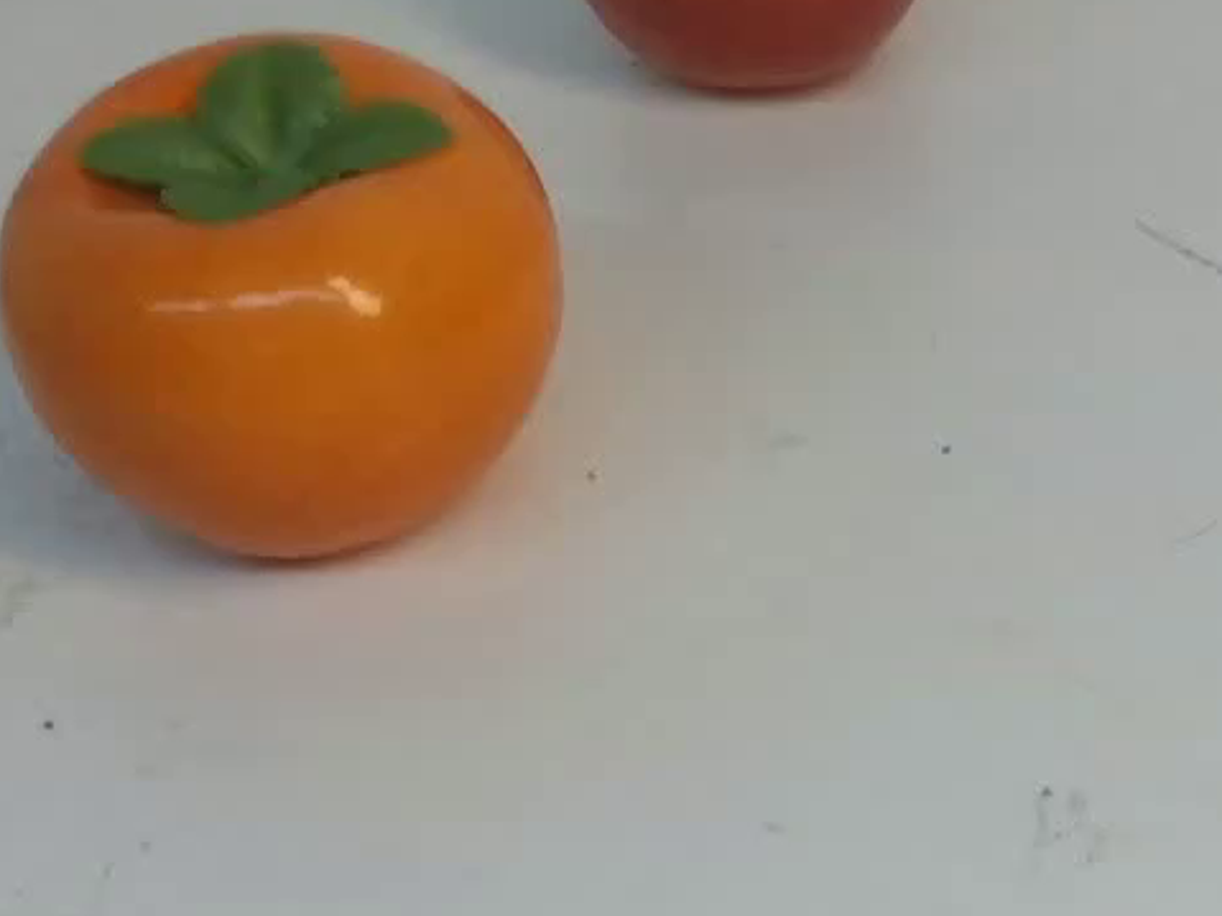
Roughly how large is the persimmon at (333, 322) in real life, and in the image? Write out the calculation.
Actual size ≈ 8.1 cm
Edge pixels: (60, 127), (506, 446)
Apparent size = √((506 − 60)² + (446 − 127)²) = 548 px
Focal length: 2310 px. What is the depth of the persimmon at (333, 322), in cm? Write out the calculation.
Depth = focal length × actual size / apparent size = 2310 × 8.1 / 548 = 34.1 cm
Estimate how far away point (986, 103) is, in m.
0.48
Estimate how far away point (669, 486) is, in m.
0.38
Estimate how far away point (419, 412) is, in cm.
34.0
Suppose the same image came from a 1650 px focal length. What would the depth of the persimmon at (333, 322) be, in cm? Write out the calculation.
Depth = focal length × actual size / apparent size = 1650 × 8.1 / 548 = 24.4 cm
